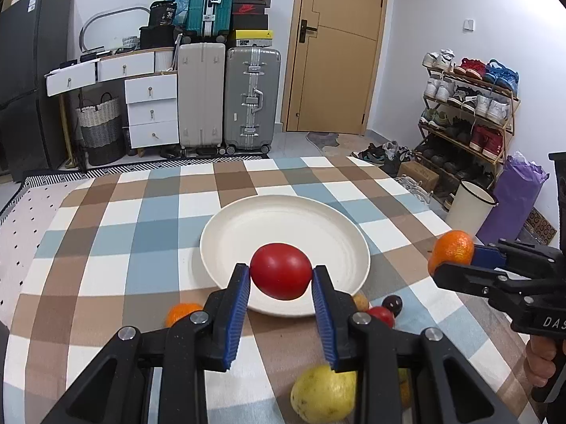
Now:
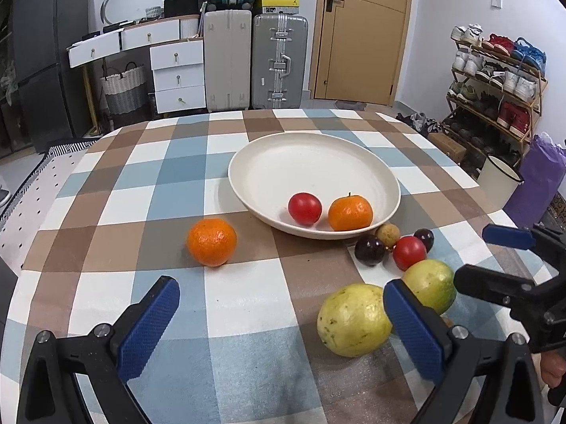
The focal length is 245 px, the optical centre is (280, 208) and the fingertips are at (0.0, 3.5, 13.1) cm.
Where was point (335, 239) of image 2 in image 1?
[304, 316]
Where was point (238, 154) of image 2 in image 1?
[209, 225]
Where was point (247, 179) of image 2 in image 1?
[219, 252]
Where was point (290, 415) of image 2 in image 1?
out of view
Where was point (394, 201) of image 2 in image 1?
[364, 269]
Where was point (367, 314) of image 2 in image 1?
[333, 396]
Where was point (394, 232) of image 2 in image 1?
[363, 304]
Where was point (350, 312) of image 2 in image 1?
[318, 395]
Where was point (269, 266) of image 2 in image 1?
[245, 343]
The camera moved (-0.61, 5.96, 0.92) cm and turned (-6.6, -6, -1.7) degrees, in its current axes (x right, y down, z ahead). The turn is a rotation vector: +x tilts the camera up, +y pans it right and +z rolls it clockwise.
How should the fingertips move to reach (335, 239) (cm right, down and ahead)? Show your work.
Same point in image 1: (304, 316)
Lens distortion: too large to triangulate
Estimated depth ≈ 25.0 cm
Right of the camera ≈ 5.8 cm
Down from the camera ≈ 3.3 cm
Offset = (right, down, depth) - fingertips = (5.8, 3.3, 25.0) - (0.0, 3.5, 13.1) = (5.8, -0.2, 11.9) cm
Between the fingers? no
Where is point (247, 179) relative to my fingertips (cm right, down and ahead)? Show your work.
Same point in image 1: (219, 252)
Lens distortion: small
Without the rotation = (219, 252) rotated by (6.6, 6, 1.7) degrees = (245, 221)
Disparity in y = 221 - 179 = 42 px
Pixels from centre = 221 - 208 = 13 px
Depth = (focal length · move down - pixels from centre · move ahead) / disparity = (245 · 5.96 - 13 · 0.92) / 42 = (1460.2 - 11.96) / 42 = 1448.24 / 42 = 34.5 cm
Right of the camera = (x - centre x) · depth / focal length = (247 - 280) · 34.5 / 245 = -4.6 cm
Down from the camera = (y - centre y) · depth / focal length = (179 - 208) · 34.5 / 245 = -4.1 cm
Offset = (right, down, depth) - fingertips = (-4.6, -4.1, 34.5) - (0.0, 3.5, 13.1) = (-4.6, -7.6, 21.4) cm
Between the fingers? no
